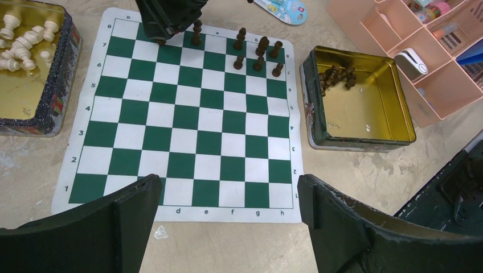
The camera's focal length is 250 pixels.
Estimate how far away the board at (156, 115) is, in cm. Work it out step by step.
Real size ≈ 33.3 cm
Endpoints: (76, 110), (299, 125)
Apparent size = √((299 - 76)² + (125 - 110)²) = 224 px
Distance = focal length × real size / apparent size = 250 × 33.3 / 224 = 37.2 cm
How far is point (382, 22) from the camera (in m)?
0.48
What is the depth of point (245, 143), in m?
0.38
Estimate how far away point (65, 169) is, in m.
0.31
